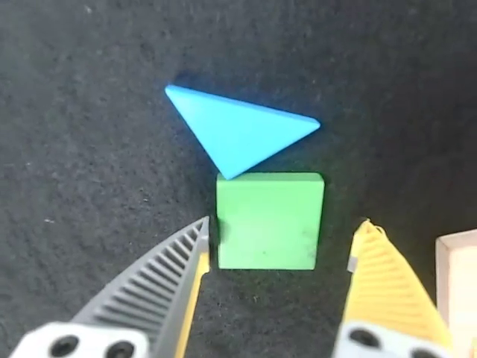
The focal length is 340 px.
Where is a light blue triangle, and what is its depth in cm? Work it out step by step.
Pixel: (238, 129)
Edge pixels: (226, 178), (243, 102)
Size in the image = sqrt((243 - 226)**2 + (178 - 102)**2) = 78 px
Real size ~ 2.5 cm
Distance from the camera = focal length * real size / size in the image = 340 * 2.5 / 78 = 10.9 cm
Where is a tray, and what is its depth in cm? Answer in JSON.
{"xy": [458, 272], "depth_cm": 11.6}
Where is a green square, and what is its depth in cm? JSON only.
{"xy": [270, 219], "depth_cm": 11.3}
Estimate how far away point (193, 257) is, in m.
0.100
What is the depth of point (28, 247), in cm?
12.0
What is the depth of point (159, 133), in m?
0.101
